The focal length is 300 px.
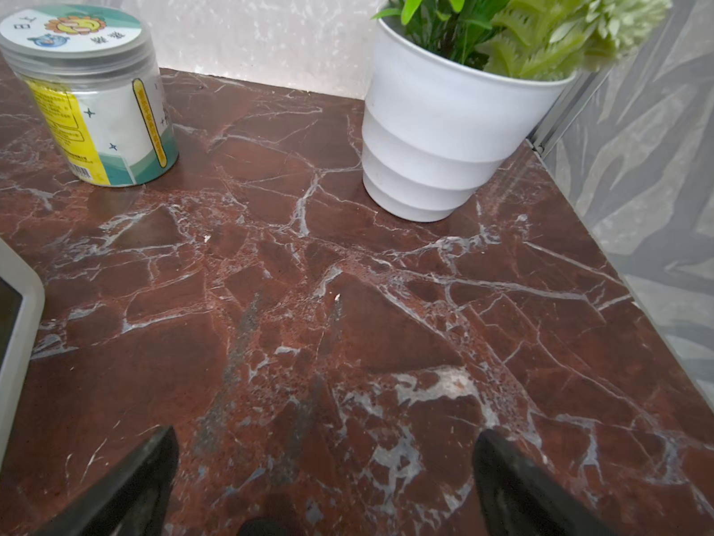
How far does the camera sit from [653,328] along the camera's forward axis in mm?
259

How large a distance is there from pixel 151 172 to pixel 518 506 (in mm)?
276

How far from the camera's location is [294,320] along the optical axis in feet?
0.612

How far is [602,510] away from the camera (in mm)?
170

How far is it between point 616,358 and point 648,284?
164 mm

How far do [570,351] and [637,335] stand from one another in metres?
0.066

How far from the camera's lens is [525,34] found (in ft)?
0.578

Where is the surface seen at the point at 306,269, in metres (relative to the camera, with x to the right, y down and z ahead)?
(-0.038, 0.001, 0.212)

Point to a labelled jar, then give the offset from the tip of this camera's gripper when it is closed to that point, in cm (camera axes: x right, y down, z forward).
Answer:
[89, 92], offset (-15.3, -15.1, 7.1)

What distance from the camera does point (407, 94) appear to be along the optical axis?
0.609 ft

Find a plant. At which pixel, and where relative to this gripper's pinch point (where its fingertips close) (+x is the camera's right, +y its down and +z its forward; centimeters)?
[437,139], offset (6.0, -12.7, 10.3)

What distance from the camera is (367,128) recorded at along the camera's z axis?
9.15 inches

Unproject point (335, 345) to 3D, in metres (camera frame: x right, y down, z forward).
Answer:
(-0.015, 0.045, 0.184)

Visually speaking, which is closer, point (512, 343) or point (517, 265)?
point (512, 343)

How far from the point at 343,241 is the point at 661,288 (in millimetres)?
325

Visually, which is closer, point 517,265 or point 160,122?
point 160,122

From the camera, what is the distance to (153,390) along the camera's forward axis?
14.4 centimetres

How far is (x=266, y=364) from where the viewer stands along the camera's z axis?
16.7 centimetres

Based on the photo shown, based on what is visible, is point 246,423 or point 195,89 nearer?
point 246,423
